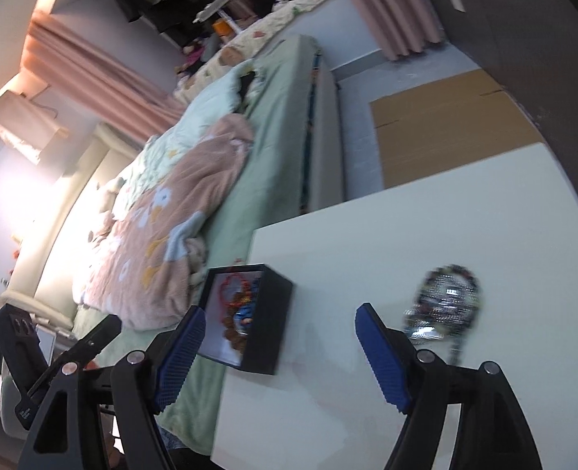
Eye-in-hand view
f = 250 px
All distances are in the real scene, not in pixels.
The Euclidean distance from the point at [339, 110] to the point at [279, 200] measures 1.061 m.
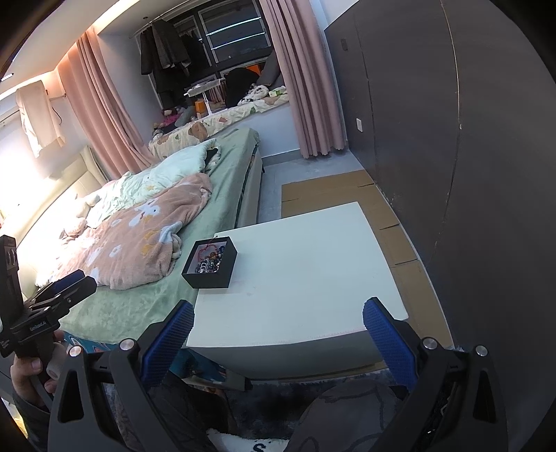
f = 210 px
The Euclidean distance from the point at [371, 99] to the point at [132, 350] measures 1.380 m.
